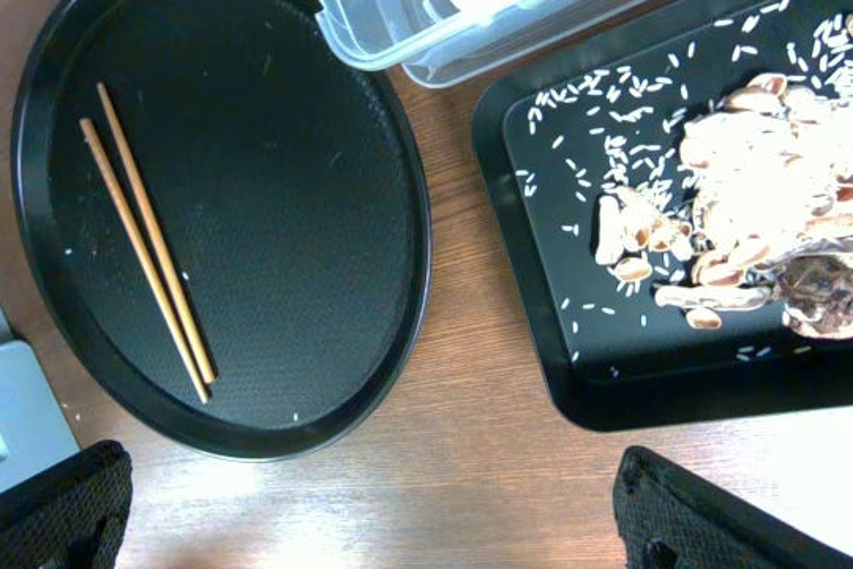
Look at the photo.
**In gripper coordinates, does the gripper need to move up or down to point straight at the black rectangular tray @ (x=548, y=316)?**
down

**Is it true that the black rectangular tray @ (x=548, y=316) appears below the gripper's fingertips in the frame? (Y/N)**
N

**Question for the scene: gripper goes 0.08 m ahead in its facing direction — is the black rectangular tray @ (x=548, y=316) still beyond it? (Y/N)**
Y

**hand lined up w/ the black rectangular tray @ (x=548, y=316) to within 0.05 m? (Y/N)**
N

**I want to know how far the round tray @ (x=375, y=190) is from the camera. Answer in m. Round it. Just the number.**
0.32

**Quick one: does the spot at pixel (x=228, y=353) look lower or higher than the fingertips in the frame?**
higher

